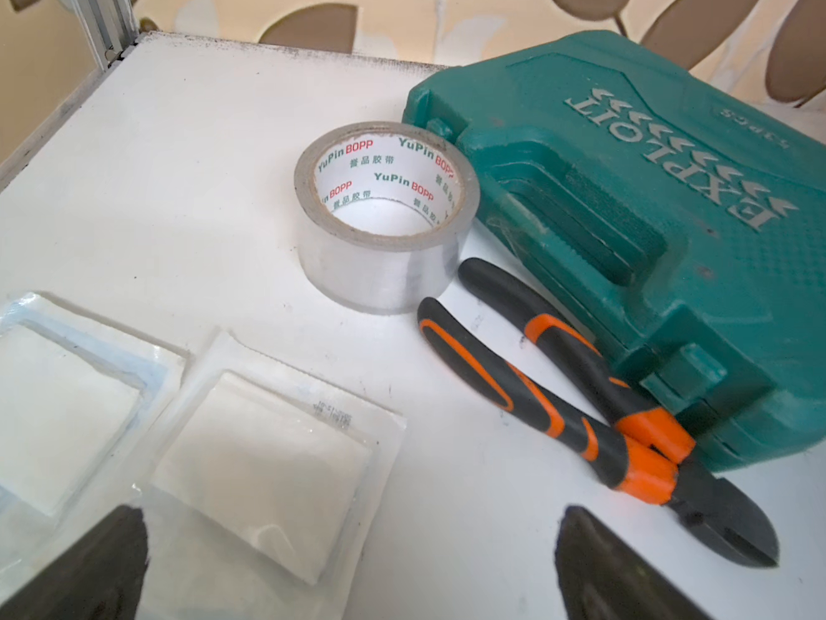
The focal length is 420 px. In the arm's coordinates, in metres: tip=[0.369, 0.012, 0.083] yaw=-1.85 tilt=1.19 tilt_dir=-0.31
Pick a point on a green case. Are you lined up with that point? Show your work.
Green case: pixel (750, 266)
Going straight down, the gripper lands at: (337, 582)
Gap right in the image ~ 0.171 m
Gap up in the image ~ 0.099 m
Image right, in the arm's axes = (cos(yaw), sin(yaw)) = (cos(-1.85), sin(-1.85)) = (-0.276, -0.961)
Image up, in the arm's axes = (-sin(yaw), cos(yaw)) = (0.961, -0.276)
Move = gap right * image right + gap up * image up = 0.171 * (-0.276, -0.961) + 0.099 * (0.961, -0.276) = (0.048, -0.192) m
New position = tip + move = (0.369, 0.012) + (0.048, -0.192) = (0.417, -0.180) m
Length of the move = sqrt(0.048**2 + (-0.192)**2) = 0.198 m
Lined up (within 0.02 m)? 0.198 >= 0.02, so no
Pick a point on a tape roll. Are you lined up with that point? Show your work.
Tape roll: pixel (384, 180)
Going straight down, the gripper lands at: (337, 582)
Gap right in the image ~ 0.023 m
Gap up in the image ~ 0.194 m
Image right, in the arm's axes = (cos(yaw), sin(yaw)) = (cos(-1.85), sin(-1.85)) = (-0.276, -0.961)
Image up, in the arm's axes = (-sin(yaw), cos(yaw)) = (0.961, -0.276)
Move = gap right * image right + gap up * image up = 0.023 * (-0.276, -0.961) + 0.194 * (0.961, -0.276) = (0.180, -0.076) m
New position = tip + move = (0.369, 0.012) + (0.180, -0.076) = (0.549, -0.064) m
Length of the move = sqrt(0.180**2 + (-0.076)**2) = 0.195 m
Lined up (within 0.02 m)? 0.195 >= 0.02, so no
